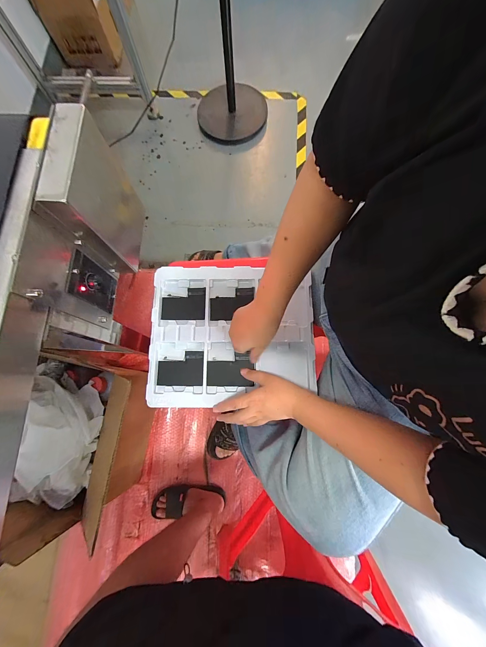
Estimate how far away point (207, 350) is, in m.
0.467
